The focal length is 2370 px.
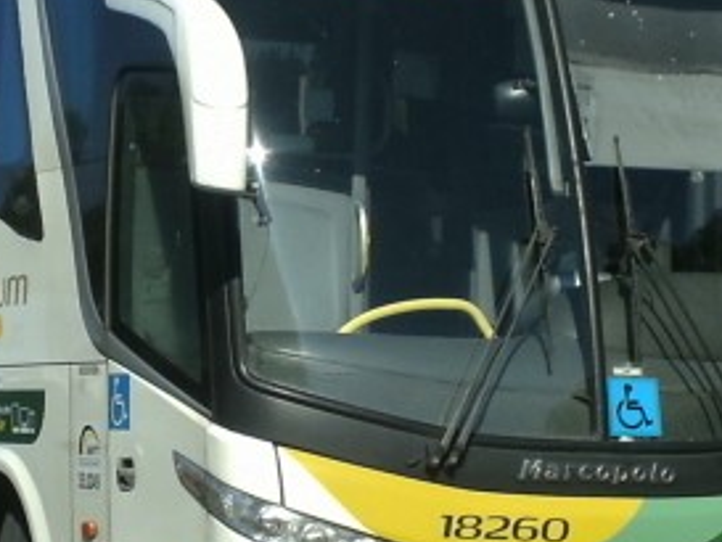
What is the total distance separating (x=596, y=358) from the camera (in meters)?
7.80

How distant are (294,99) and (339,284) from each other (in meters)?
0.66

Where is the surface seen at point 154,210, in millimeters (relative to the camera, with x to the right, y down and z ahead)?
(-706, -208, 8086)

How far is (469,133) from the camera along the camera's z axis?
7.98m

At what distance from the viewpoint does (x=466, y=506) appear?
24.8 ft

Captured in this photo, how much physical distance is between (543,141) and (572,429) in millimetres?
987

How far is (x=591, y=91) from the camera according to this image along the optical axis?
8097mm

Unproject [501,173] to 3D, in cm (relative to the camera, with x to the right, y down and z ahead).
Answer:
(47, -33, 794)

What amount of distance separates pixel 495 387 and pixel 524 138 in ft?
2.93

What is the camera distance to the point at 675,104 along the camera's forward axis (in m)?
8.29

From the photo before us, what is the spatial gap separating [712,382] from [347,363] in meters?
1.28

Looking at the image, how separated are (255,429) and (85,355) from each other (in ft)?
3.80

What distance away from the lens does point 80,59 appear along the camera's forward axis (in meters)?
8.64

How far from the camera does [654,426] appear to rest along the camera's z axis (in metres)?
7.84

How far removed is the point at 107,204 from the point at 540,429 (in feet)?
5.75

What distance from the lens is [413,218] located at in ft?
25.7

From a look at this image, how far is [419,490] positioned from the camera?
750cm

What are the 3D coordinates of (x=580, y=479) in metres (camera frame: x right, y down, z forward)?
(0.71, 0.67, 7.68)
